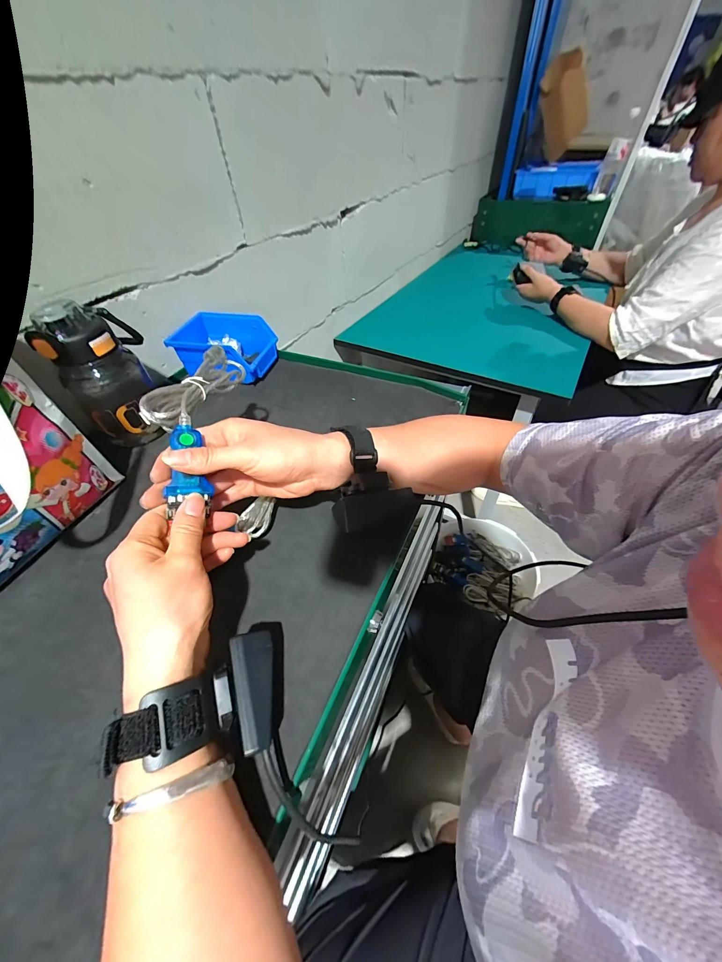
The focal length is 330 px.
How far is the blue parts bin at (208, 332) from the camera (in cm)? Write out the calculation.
Edge pixels: (164, 341), (277, 352)
Actual size ≈ 19.2 cm
Size in the image = √((277 - 164)² + (352 - 341)²) = 114 px
Depth = focal length × actual size / size in the image = 330 × 19.2 / 114 = 55.6 cm
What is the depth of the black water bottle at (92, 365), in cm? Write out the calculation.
Edge pixels: (51, 303), (160, 434)
Actual size ≈ 21.8 cm
Size in the image = √((160 - 51)² + (434 - 303)²) = 170 px
Depth = focal length × actual size / size in the image = 330 × 21.8 / 170 = 42.3 cm
